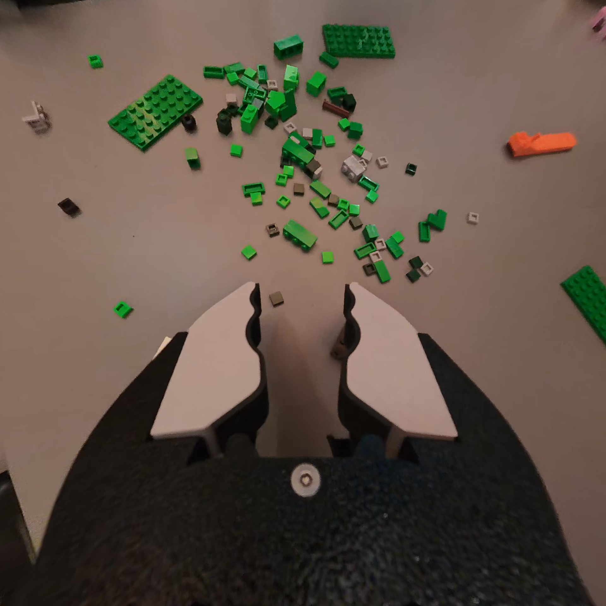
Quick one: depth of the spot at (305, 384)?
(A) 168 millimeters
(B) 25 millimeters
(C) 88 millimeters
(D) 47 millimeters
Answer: (A) 168 millimeters
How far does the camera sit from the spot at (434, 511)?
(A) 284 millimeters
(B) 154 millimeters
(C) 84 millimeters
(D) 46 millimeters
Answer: (D) 46 millimeters
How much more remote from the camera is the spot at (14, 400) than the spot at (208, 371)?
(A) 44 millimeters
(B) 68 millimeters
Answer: (B) 68 millimeters
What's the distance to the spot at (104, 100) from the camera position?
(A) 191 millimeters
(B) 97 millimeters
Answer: (A) 191 millimeters
